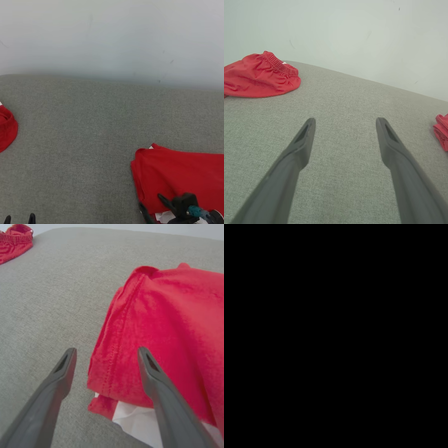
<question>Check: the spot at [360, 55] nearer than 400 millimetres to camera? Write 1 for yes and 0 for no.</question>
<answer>0</answer>
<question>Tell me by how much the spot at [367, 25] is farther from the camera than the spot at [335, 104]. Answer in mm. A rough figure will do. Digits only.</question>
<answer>270</answer>
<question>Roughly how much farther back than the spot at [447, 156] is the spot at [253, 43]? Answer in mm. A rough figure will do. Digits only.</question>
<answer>437</answer>
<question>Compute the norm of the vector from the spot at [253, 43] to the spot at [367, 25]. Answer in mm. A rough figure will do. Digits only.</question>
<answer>502</answer>
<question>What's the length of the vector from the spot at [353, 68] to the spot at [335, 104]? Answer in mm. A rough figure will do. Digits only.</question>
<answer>407</answer>
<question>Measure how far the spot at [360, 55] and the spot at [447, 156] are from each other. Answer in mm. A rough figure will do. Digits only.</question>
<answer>516</answer>
